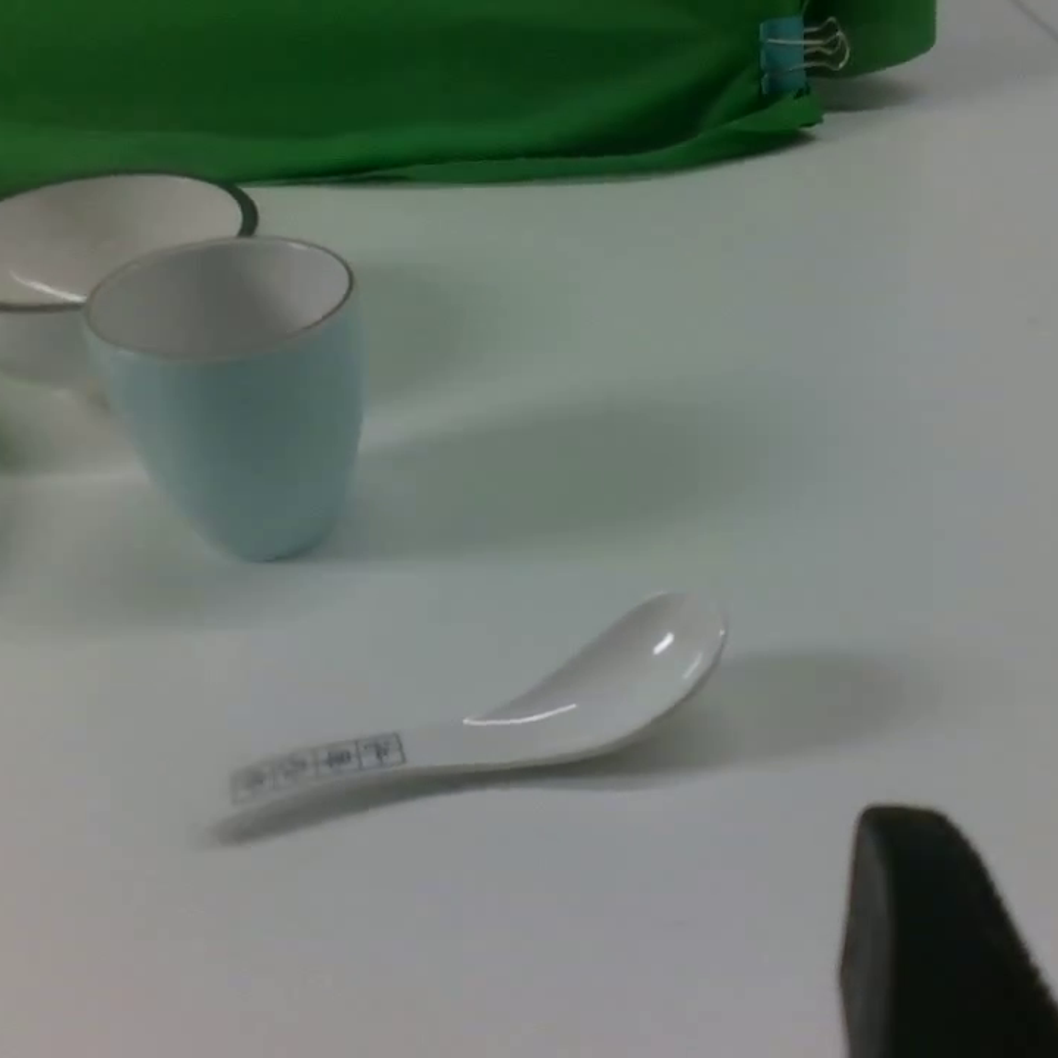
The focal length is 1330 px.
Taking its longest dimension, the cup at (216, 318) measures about 92 millimetres.
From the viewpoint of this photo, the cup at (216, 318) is 390 millimetres away.
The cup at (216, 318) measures 65 millimetres across.
